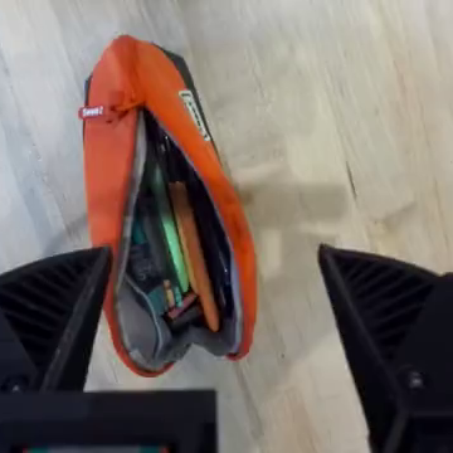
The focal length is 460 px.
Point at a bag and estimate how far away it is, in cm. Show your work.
Position in the image: (162, 203)
Edge pixels: (134, 37), (191, 344)
Span in the image = √((191 − 134)² + (344 − 37)²) = 312 px
Real span ≈ 21.4 cm
Depth = focal length × real span ÷ span in the image = 460 × 21.4 ÷ 312 = 31.6 cm
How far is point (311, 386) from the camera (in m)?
0.386
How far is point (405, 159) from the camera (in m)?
0.370
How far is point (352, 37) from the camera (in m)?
0.357
